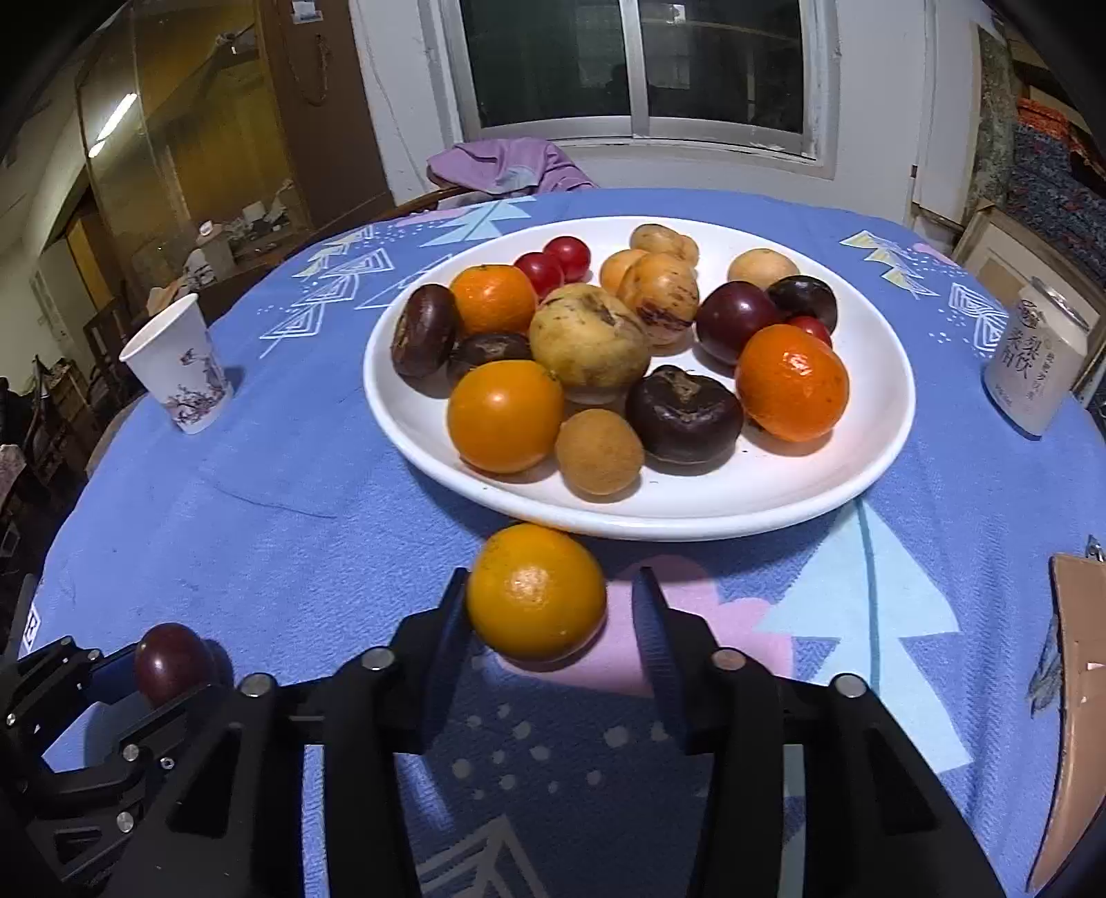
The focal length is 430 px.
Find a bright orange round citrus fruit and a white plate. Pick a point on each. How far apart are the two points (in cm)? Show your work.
Bright orange round citrus fruit: at (504, 413), depth ≈ 12.7 cm
White plate: at (773, 484), depth ≈ 13.6 cm
Offset across the image ≈ 9.4 cm
Depth offset = 13.6 - 12.7 = 0.9 cm
Total distance = sqrt(offset across the image^2 + depth offset^2) = sqrt(9.4^2 + 0.9^2) = 9.4 cm
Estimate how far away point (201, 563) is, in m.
0.150
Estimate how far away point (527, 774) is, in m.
0.095
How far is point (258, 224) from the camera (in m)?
1.057
